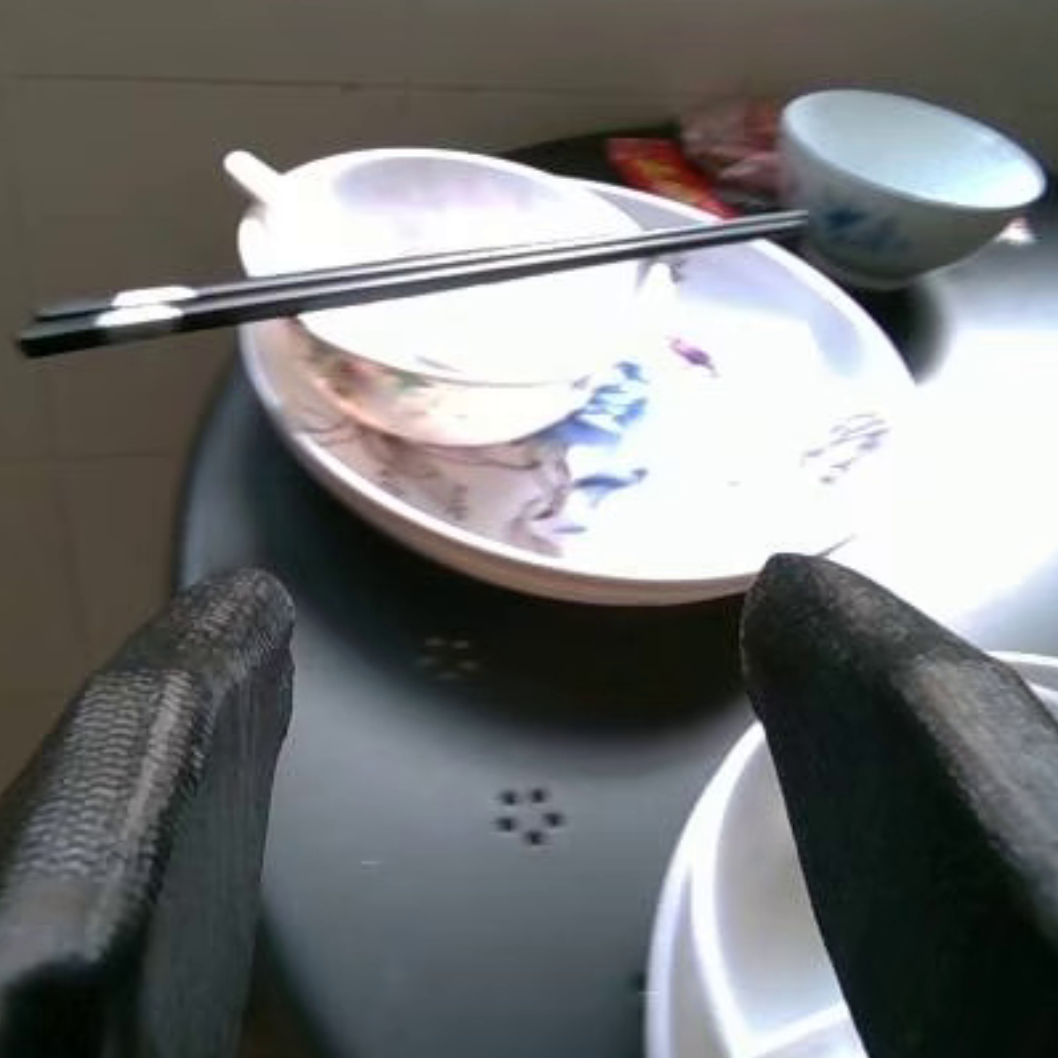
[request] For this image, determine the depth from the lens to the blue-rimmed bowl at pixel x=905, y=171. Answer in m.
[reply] 0.433
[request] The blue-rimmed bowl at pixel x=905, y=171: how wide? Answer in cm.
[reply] 9.8
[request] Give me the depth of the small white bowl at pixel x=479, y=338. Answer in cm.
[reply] 31.5
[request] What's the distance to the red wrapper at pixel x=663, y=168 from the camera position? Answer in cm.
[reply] 48.9
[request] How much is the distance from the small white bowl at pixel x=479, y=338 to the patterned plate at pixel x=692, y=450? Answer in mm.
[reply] 84
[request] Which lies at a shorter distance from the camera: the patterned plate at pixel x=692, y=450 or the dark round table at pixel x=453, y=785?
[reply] dark round table
